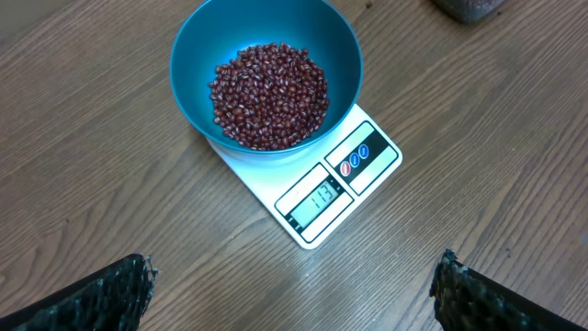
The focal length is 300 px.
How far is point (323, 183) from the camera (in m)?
0.31
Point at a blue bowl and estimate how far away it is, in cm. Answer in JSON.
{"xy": [230, 26], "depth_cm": 30.0}
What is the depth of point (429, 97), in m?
0.37
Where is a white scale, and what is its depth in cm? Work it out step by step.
Pixel: (310, 183)
Edges: (258, 198), (359, 108)
Apparent span = sqrt((359 - 258)^2 + (198 - 108)^2) = 135 px
True span: about 14.9 cm
Distance = focal length * true span / apparent span = 300 * 14.9 / 135 = 33.1 cm
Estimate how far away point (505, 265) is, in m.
0.32
